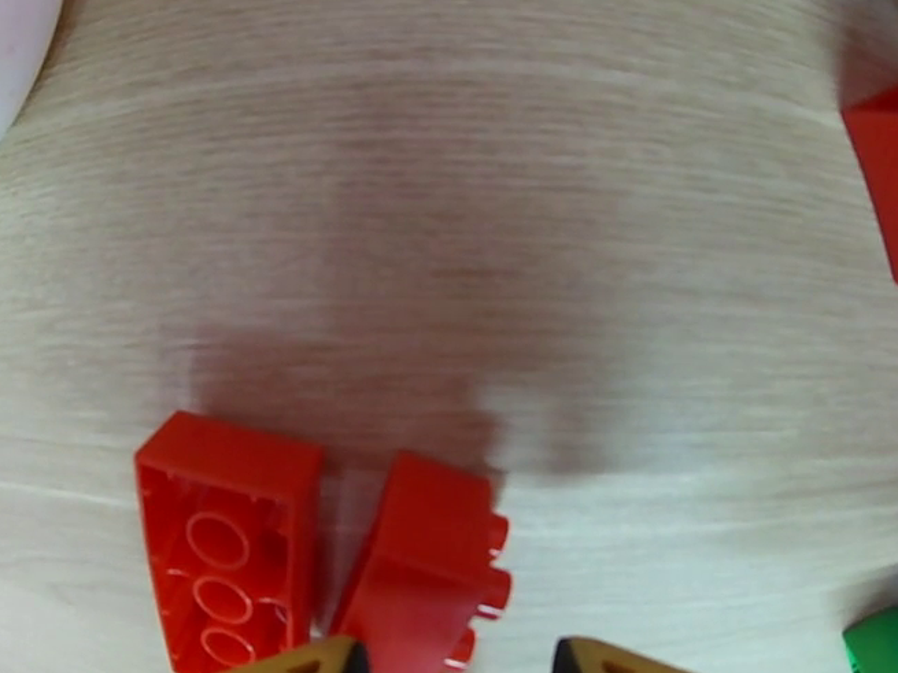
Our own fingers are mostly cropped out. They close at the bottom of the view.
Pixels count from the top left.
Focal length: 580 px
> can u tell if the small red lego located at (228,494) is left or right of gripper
left
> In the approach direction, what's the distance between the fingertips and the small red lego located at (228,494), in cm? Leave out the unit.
1.8
